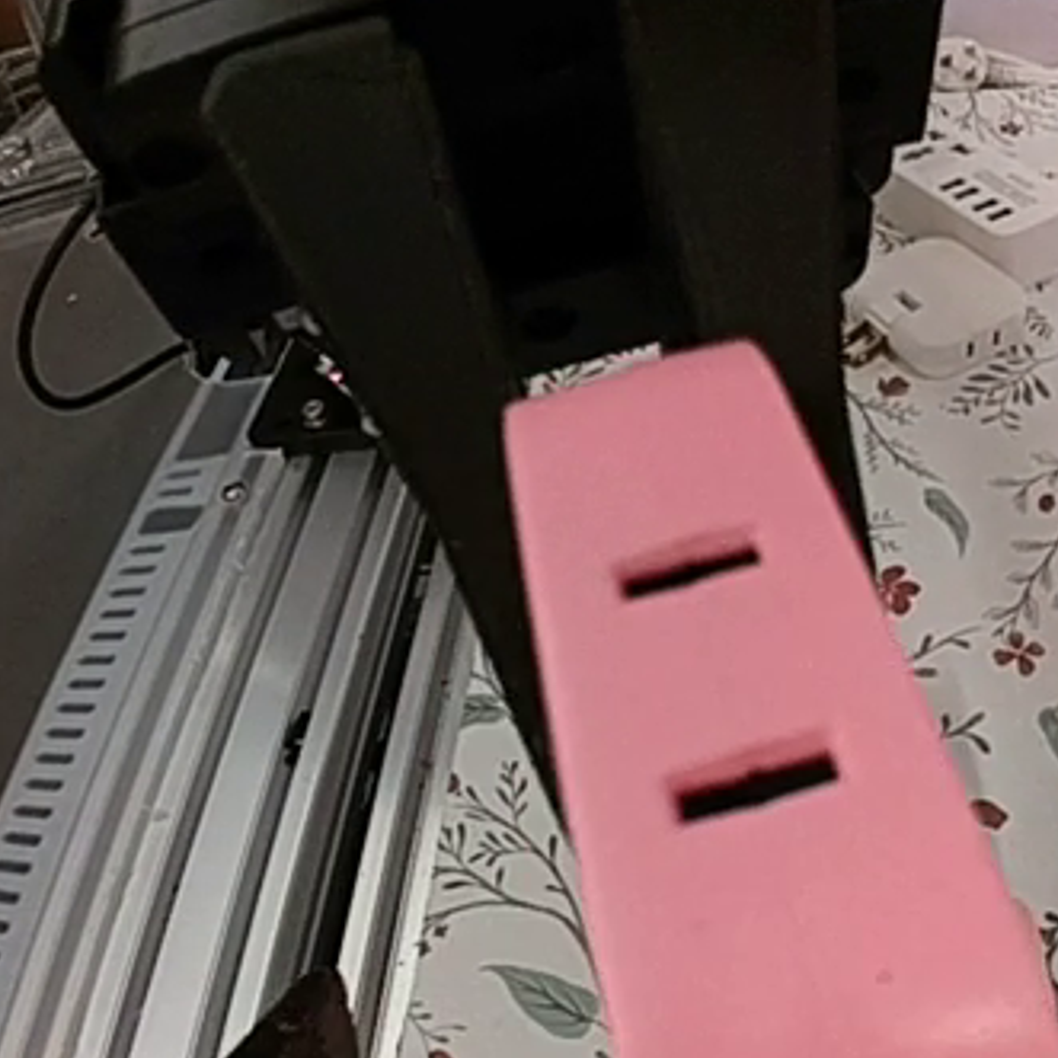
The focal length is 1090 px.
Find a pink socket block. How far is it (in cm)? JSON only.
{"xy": [835, 1014], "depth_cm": 3.5}
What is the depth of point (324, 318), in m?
0.087
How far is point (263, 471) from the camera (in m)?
0.432
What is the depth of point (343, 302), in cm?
8.6
